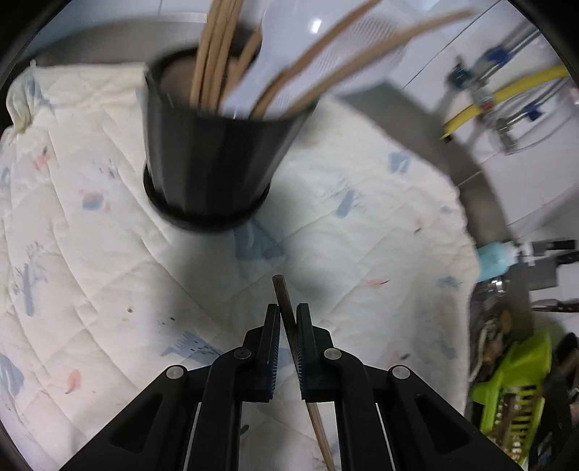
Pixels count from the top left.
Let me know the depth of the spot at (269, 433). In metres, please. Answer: 0.122 m
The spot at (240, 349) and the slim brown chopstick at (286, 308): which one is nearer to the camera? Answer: the spot at (240, 349)
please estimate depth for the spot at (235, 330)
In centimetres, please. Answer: 14.3 cm
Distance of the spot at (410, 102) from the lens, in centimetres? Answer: 21.2 cm
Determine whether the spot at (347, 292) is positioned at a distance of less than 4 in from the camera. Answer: no
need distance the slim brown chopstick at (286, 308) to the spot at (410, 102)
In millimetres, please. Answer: 292 mm
